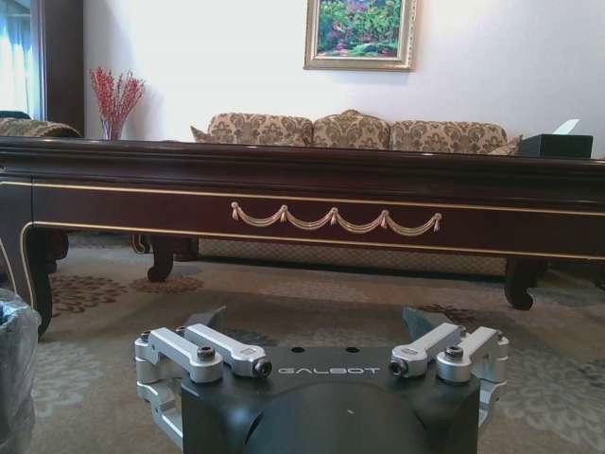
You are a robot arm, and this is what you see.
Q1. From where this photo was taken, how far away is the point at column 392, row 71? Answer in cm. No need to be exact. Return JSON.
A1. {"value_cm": 279}

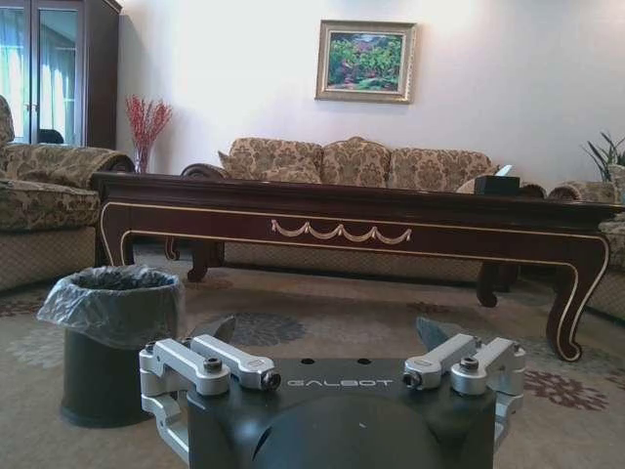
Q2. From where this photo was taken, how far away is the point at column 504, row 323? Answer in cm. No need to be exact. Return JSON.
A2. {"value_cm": 164}

